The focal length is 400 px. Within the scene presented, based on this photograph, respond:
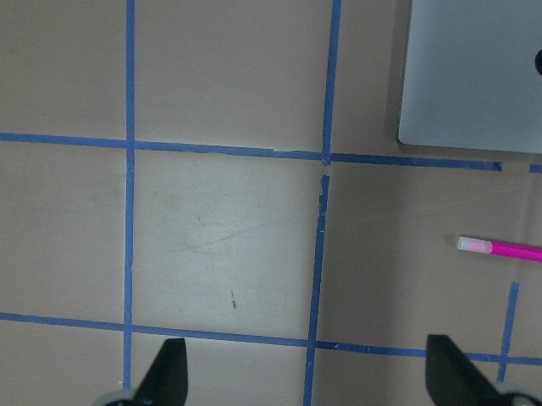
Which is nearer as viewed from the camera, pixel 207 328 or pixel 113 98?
pixel 113 98

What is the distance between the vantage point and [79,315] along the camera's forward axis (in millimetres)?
528

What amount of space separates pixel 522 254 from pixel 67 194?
0.56 meters

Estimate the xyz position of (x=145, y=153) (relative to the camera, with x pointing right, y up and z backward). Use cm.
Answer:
(-16.2, 5.9, -48.3)

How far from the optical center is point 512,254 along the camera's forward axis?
1.536 ft

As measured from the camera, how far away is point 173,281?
1.673ft

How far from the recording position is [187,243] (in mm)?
501

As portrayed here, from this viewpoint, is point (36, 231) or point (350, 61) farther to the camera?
point (36, 231)

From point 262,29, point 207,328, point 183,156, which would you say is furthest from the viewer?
point 207,328

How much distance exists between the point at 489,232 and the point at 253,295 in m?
0.30

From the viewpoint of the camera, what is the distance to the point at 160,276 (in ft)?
1.67

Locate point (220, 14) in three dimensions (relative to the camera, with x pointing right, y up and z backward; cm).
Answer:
(-6.5, 21.2, -44.7)

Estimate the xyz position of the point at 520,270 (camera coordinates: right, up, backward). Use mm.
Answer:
(296, -84, -483)

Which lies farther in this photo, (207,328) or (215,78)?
(207,328)

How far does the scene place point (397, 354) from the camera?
1.674 feet

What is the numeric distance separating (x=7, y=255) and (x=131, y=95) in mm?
274

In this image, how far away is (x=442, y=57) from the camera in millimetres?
438

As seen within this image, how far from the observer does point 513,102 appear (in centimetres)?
44.2

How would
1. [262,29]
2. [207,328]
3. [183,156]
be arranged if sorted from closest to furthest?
[262,29] → [183,156] → [207,328]

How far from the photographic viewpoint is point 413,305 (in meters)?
0.50

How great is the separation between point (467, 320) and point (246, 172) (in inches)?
13.15

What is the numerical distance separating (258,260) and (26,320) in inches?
12.85

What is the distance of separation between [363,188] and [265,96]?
0.16 meters
